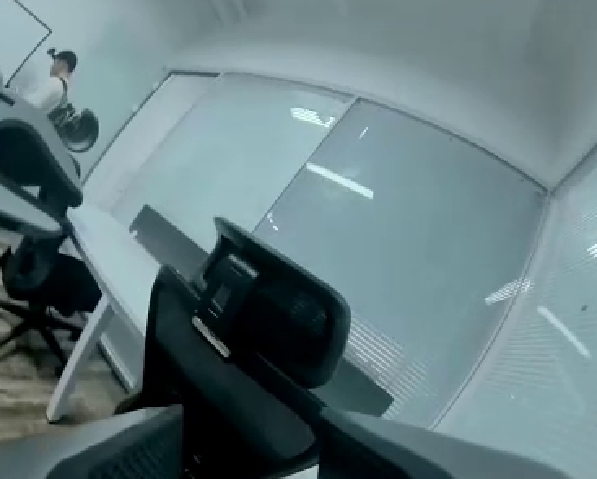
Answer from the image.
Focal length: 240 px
Along the viewing direction, how far away is the surface at x=202, y=92 in meters? Answer: I'd say 2.10m.
is the surface at x=139, y=214 more distant from the lens than the surface at x=124, y=170
Answer yes or no. Answer: no
Work out how much farther the surface at x=178, y=106 lies from the camera than the surface at x=129, y=196 does. Measure in meters. Answer: The surface at x=178, y=106 is farther by 0.34m.
Range to the surface at x=256, y=92 in meters? Answer: It's about 1.87m away.
What's the range from the camera to the surface at x=269, y=95 in meters? Answer: Roughly 1.82m.
